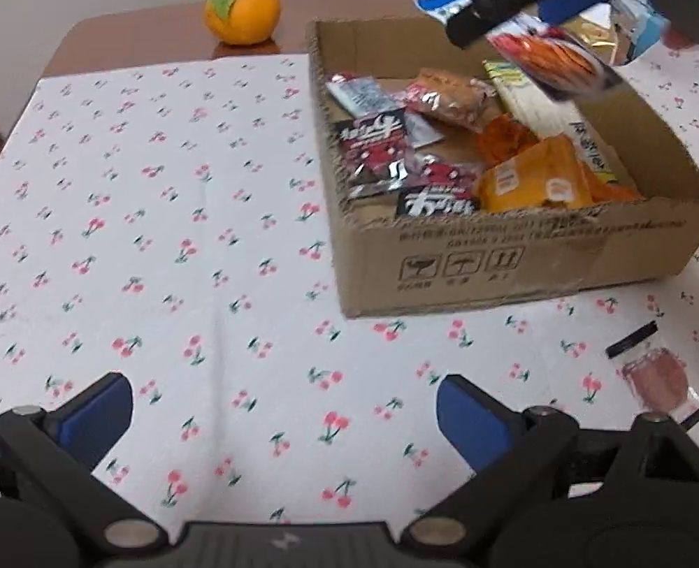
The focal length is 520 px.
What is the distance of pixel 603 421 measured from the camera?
267mm

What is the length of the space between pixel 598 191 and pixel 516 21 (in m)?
0.14

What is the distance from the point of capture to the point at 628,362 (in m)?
0.29

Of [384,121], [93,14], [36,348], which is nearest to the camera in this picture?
[36,348]

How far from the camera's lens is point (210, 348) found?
280 millimetres

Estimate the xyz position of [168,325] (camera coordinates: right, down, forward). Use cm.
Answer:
(-10.4, 2.5, 28.7)

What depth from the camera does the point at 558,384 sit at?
281 millimetres

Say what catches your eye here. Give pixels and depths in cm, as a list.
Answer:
- cardboard box [536, 263]: 28.3 cm
- black beef packet [372, 144]: 33.7 cm
- cherry-print tablecloth [152, 221]: 33.7 cm
- small packet [651, 375]: 28.2 cm
- orange [242, 12]: 45.8 cm
- pouch [557, 57]: 24.0 cm

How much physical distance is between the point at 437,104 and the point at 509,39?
0.459 ft

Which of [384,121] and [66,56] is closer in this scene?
[384,121]

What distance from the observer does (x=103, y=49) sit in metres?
0.50

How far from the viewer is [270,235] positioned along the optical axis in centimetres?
33.5

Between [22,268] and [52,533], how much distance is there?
0.31m

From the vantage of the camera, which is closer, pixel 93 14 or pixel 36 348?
pixel 36 348

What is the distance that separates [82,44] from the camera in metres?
0.51

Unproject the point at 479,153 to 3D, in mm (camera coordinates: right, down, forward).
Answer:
(102, -99, 384)

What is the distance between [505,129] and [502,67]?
10.9 centimetres

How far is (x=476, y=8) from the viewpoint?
0.634ft
